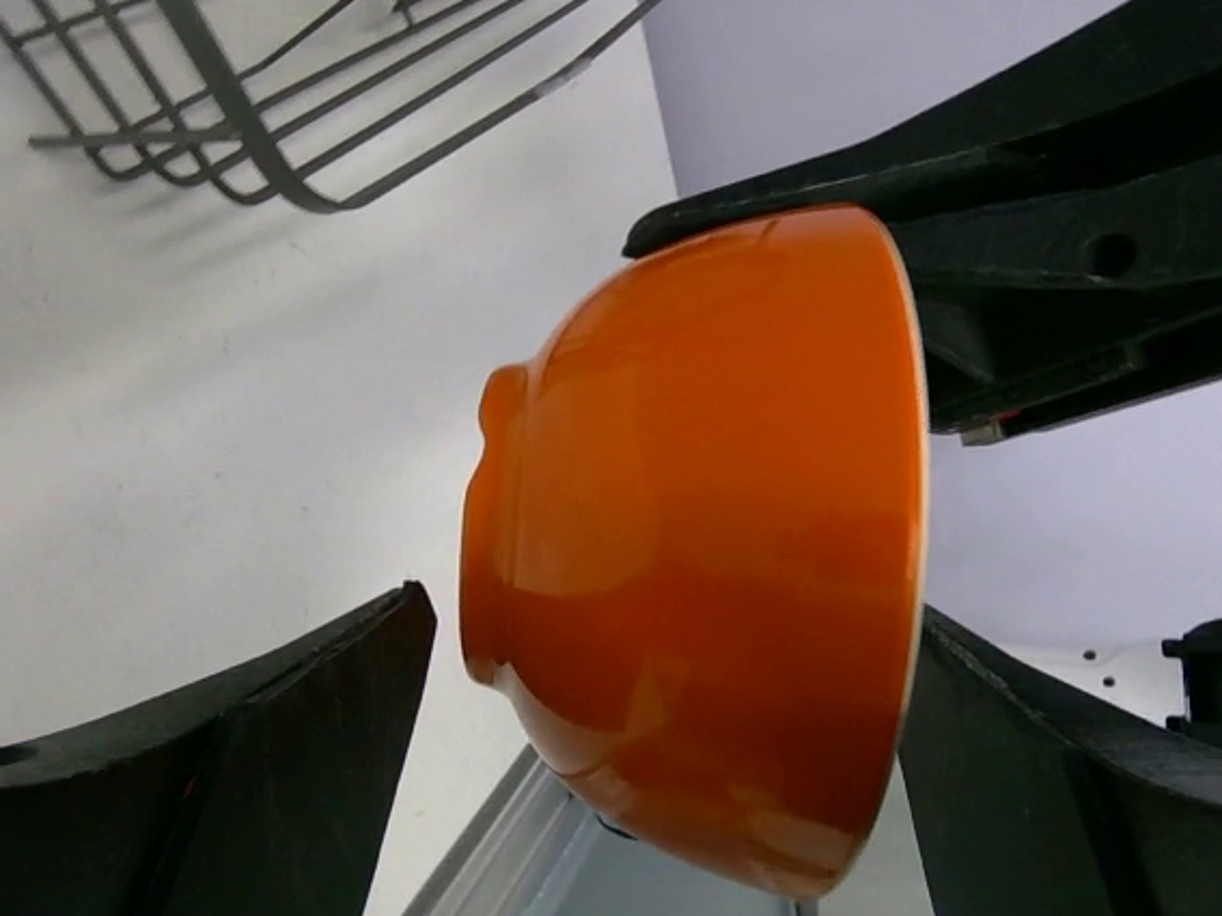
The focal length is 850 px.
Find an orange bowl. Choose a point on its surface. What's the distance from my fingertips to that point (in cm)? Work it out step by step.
Where the fingertips would meet: pixel (653, 608), depth ≈ 14.9 cm
Orange bowl: pixel (692, 554), depth ≈ 10.0 cm
Forward = object depth - fingertip depth = 10.0 - 14.9 = -4.9 cm
Right of the fingertips ≈ 0.7 cm
Down from the fingertips ≈ -1.2 cm
Distance = √(forward² + right² + down²) = √((-4.9)² + 0.7² + (-1.2)²) = 5.1 cm
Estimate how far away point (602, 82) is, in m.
0.569
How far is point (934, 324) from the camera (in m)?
0.169
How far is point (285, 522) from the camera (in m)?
0.340
